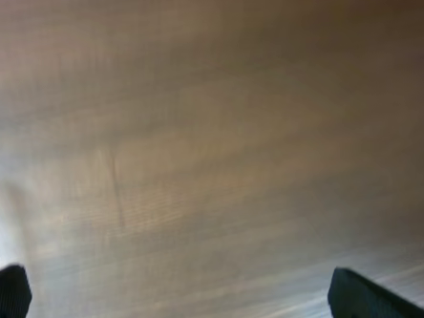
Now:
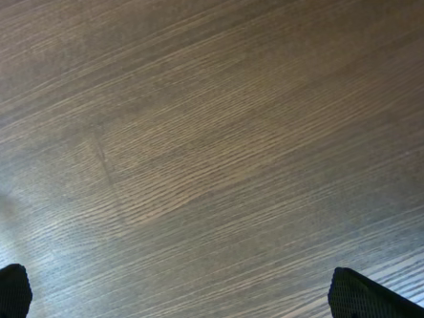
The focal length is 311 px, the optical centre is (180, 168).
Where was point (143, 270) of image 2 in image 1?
[134, 269]
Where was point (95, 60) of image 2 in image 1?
[118, 80]
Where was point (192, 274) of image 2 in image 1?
[176, 278]
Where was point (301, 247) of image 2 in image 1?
[269, 267]
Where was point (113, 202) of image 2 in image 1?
[116, 207]
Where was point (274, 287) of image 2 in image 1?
[243, 298]
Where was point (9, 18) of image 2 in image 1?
[45, 27]
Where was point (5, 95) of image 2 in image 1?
[31, 96]
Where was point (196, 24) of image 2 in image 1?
[210, 65]
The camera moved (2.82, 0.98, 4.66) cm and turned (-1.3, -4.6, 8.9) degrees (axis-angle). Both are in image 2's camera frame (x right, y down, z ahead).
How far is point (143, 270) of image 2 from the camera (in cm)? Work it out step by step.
Match in image 1: (134, 269)
Lens distortion: small
Corrected for the turn = (134, 269) rotated by (1.3, 4.6, -8.9) degrees = (175, 265)
Disparity in x = 175 - 143 = 32 px
Pixels from centre = 175 - 180 = -5 px
Depth = (focal length * move right - pixels from centre * move ahead) / disparity = (311 * 2.82 - (-5) * 4.66) / 32 = (877.02 - (-23.3)) / 32 = 900.32 / 32 = 28.1 cm
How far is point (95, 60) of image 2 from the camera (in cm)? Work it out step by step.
Match in image 1: (118, 80)
Lens distortion: small
Corrected for the turn = (118, 80) rotated by (1.3, 4.6, -8.9) degrees = (130, 82)
Disparity in x = 130 - 95 = 35 px
Pixels from centre = 130 - 180 = -50 px
Depth = (focal length * move right - pixels from centre * move ahead) / disparity = (311 * 2.82 - (-50) * 4.66) / 35 = (877.02 - (-233)) / 35 = 1110.02 / 35 = 31.7 cm
